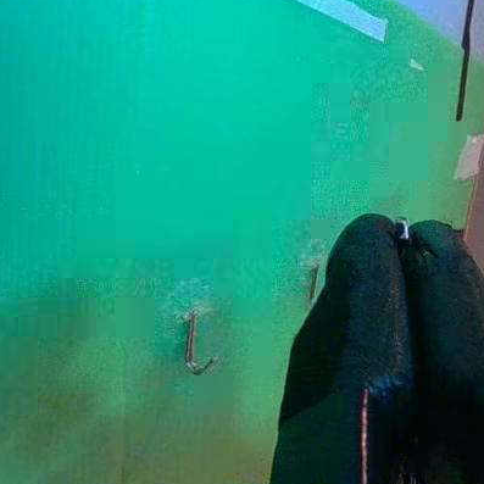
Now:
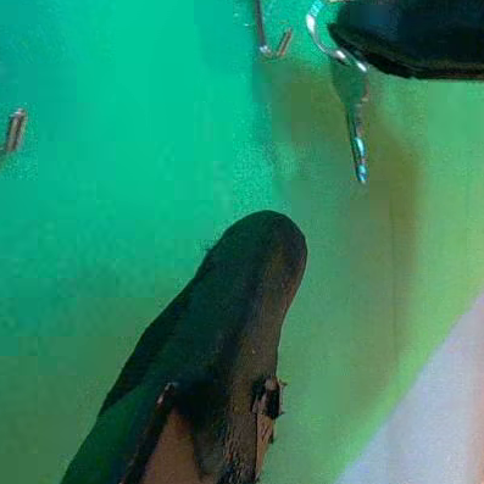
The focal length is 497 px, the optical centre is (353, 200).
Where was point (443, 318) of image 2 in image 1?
out of view
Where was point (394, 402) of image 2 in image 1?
out of view
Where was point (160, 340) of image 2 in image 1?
on the gripper
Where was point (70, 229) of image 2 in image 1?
out of view
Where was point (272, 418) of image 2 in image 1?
on the gripper
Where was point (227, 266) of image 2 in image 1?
on the gripper
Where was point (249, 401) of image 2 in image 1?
on the gripper
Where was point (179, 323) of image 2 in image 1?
on the gripper
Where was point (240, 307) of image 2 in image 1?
on the gripper
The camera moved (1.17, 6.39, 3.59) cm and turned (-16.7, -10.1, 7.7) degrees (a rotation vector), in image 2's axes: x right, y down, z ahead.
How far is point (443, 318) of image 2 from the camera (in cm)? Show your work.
Match in image 1: out of view, so can't triangulate
Depth by eye ≈ 43.3 cm
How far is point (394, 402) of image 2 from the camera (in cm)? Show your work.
Match in image 1: out of view, so can't triangulate
Depth by eye ≈ 38.6 cm
